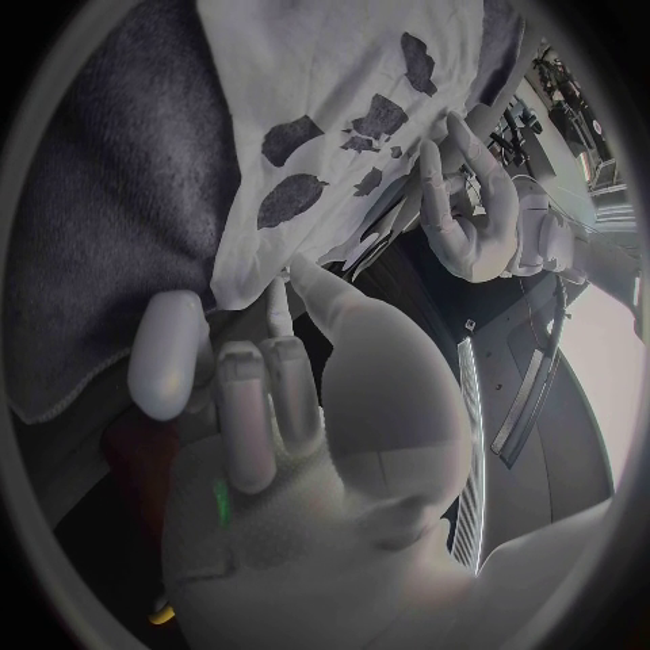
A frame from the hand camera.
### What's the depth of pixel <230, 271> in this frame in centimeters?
Around 9.4 cm.

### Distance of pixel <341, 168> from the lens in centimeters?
9.6 cm.

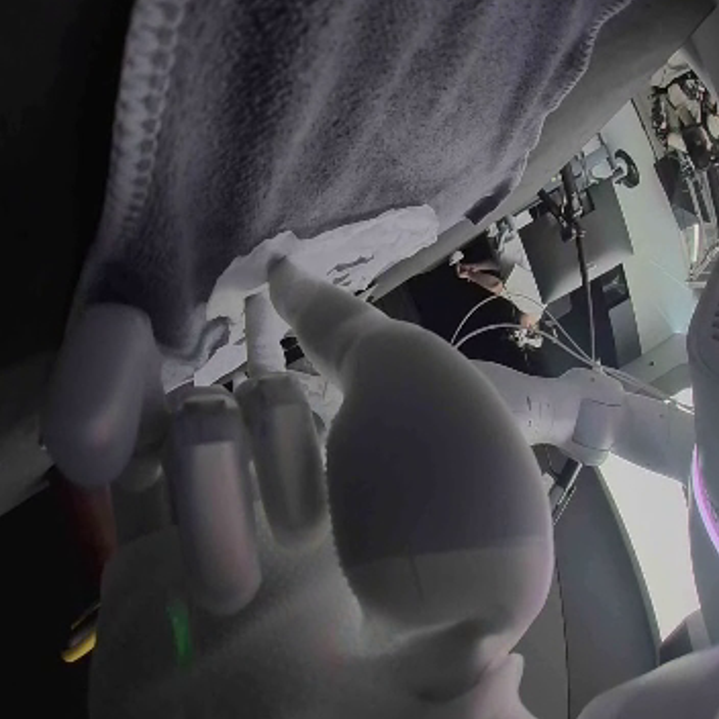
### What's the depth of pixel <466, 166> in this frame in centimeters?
Around 14.4 cm.

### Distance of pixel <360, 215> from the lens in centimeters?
13.2 cm.

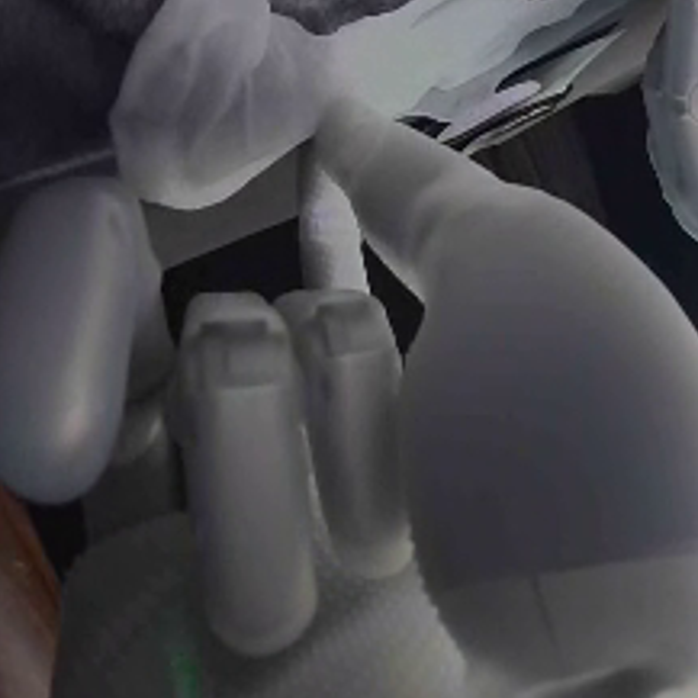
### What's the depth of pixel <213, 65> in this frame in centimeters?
Around 8.1 cm.

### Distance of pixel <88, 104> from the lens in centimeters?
7.5 cm.

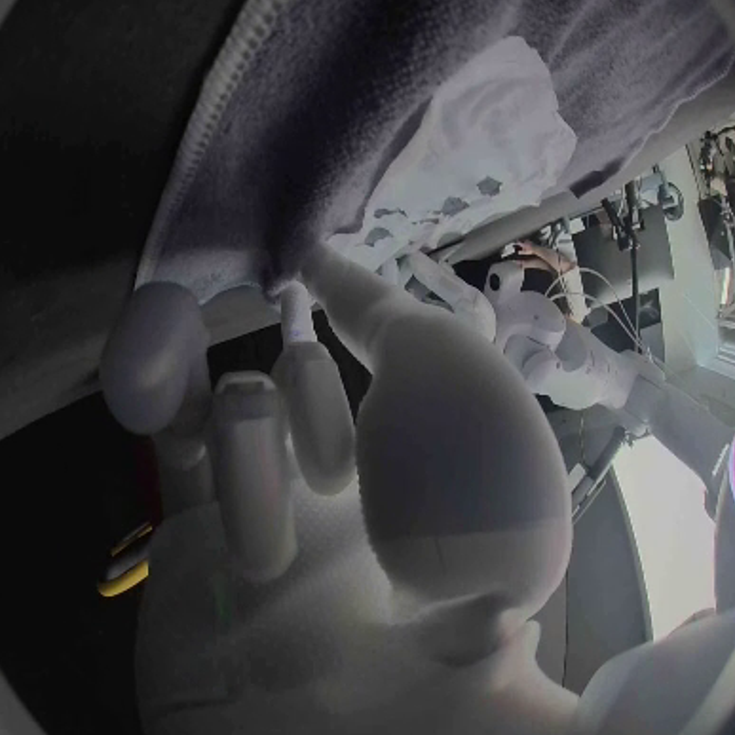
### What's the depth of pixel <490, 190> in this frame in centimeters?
Around 16.4 cm.

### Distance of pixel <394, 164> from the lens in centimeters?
9.5 cm.

